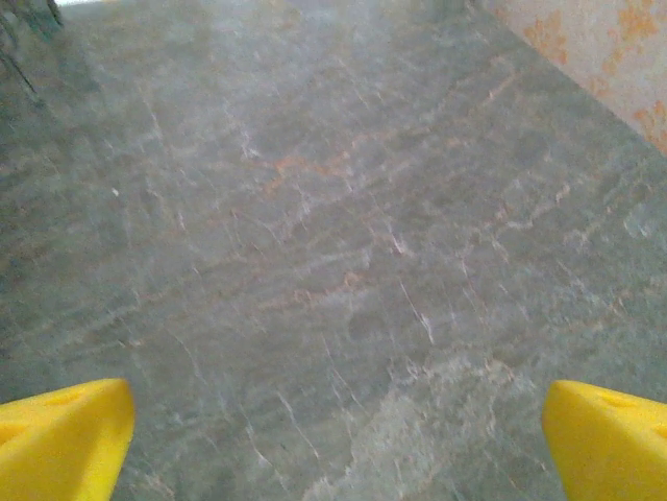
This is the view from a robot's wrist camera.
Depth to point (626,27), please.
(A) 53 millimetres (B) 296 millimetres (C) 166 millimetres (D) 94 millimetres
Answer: B
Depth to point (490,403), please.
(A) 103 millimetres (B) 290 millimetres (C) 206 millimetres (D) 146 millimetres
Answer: D
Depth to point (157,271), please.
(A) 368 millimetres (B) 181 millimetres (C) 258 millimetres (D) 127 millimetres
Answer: B
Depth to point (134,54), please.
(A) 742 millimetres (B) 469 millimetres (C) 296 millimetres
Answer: C
